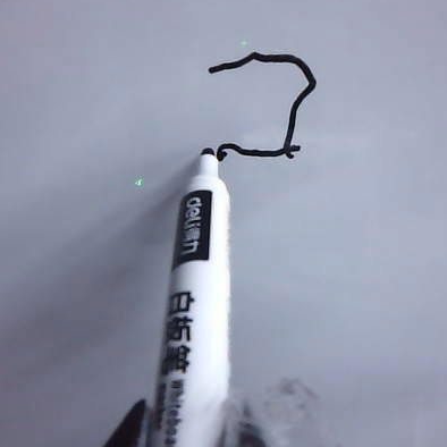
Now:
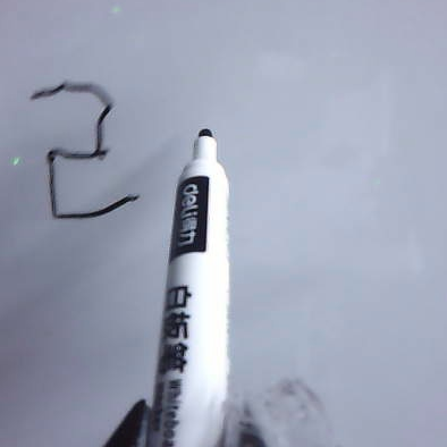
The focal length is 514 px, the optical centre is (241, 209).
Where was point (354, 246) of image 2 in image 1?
out of view
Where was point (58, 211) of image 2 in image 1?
hidden
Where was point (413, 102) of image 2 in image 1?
out of view
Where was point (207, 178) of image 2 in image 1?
moved
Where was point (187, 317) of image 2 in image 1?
moved
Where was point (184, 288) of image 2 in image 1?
moved
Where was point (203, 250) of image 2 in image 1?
moved
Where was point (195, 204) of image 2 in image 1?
moved
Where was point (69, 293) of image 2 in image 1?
hidden
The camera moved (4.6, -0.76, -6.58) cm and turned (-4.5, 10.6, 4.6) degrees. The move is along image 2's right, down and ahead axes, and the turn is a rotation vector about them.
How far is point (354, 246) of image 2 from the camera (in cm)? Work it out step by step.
Same point in image 1: out of view, so can't triangulate
Estimated depth ≈ 23.3 cm
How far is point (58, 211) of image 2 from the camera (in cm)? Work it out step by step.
Same point in image 1: hidden, so can't triangulate
Estimated depth ≈ 24.1 cm
